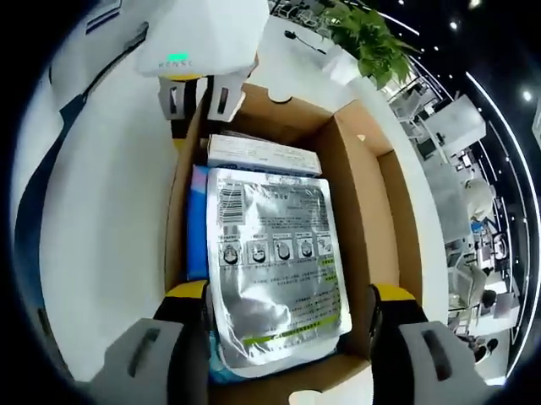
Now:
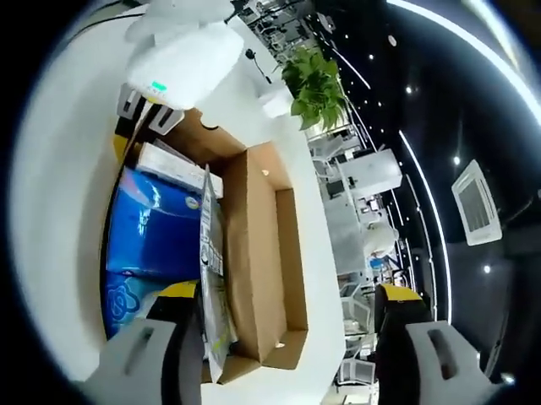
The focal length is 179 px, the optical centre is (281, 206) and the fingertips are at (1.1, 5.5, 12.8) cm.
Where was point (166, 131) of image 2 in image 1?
[229, 116]
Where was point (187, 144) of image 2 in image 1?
[262, 127]
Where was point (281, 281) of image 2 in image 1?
[397, 255]
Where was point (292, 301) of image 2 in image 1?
[408, 276]
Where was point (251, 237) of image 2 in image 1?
[362, 212]
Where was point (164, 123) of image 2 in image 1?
[224, 108]
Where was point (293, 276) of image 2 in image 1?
[408, 248]
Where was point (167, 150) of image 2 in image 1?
[240, 136]
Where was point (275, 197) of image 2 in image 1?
[377, 163]
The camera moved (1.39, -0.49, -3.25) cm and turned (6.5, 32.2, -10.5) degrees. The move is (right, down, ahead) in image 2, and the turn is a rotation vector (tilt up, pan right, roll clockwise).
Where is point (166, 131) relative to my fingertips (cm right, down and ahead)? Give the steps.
Match in image 1: (229, 116)
Lens distortion: too large to triangulate
Depth by eye ≈ 14.3 cm
Right of the camera ≈ -11.9 cm
Down from the camera ≈ -7.7 cm
From the fingertips = (right, down, depth) - fingertips = (-11.9, -7.7, 14.3) - (1.1, 5.5, 12.8) = (-13.0, -13.2, 1.5) cm
If I closed now, would that point be between the fingertips? no
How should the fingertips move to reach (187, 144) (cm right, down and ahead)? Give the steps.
Match in image 1: (262, 127)
Lens distortion: too large to triangulate
Depth by eye ≈ 21.0 cm
Right of the camera ≈ -13.0 cm
Down from the camera ≈ -8.4 cm
From the fingertips = (right, down, depth) - fingertips = (-13.0, -8.4, 21.0) - (1.1, 5.5, 12.8) = (-14.1, -13.9, 8.2) cm
If I closed now, would that point be between the fingertips? no
